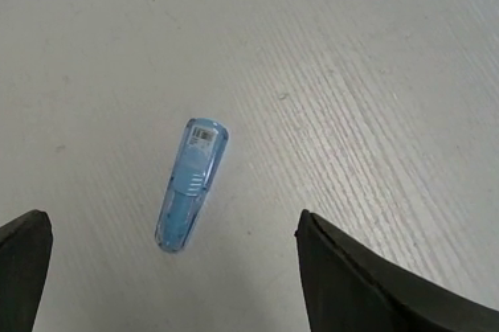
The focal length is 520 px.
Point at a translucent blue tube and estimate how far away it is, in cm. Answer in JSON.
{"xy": [199, 154], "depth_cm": 32.3}
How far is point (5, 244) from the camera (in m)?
0.116
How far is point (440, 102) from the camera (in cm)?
31.5
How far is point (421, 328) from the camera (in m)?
0.072
